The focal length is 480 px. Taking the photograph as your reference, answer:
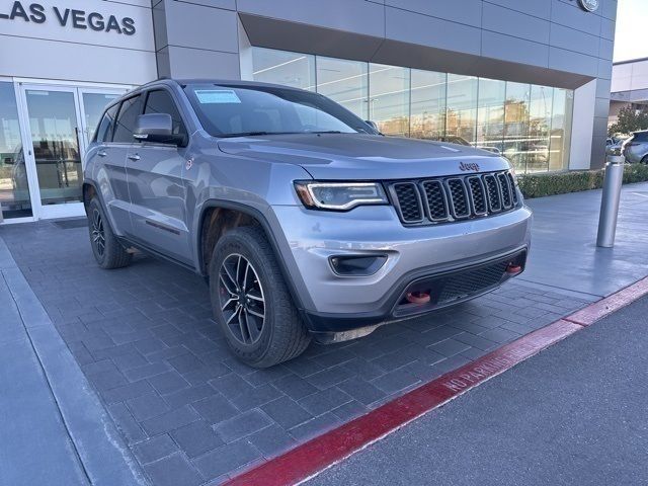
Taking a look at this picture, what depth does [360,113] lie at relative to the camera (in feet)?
45.4

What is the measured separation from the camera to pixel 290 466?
219cm

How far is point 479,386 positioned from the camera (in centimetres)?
288

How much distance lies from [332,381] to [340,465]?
0.78 meters

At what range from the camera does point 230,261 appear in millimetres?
3092

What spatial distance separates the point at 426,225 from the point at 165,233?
219 cm

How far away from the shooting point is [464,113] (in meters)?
16.7

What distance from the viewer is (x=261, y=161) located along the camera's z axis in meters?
2.78

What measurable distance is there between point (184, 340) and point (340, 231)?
1785 mm

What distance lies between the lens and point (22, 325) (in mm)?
3889

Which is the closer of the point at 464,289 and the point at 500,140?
the point at 464,289

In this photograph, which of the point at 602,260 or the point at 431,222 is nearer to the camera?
the point at 431,222

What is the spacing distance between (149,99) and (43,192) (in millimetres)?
6732

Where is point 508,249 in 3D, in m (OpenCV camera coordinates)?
(1.20, 0.04, 3.09)

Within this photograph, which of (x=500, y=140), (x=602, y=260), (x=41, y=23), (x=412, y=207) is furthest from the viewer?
(x=500, y=140)

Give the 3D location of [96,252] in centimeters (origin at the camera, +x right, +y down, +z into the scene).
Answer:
(-275, 12, 577)

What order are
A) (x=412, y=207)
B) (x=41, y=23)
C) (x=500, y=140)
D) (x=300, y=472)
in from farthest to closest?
(x=500, y=140), (x=41, y=23), (x=412, y=207), (x=300, y=472)

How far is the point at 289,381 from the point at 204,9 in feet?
29.2

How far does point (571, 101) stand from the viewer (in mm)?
20500

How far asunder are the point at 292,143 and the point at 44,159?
338 inches

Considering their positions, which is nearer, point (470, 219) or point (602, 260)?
point (470, 219)

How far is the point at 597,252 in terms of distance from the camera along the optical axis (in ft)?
20.4

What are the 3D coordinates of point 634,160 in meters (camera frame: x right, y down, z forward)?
(13.75, -3.66, 21.12)
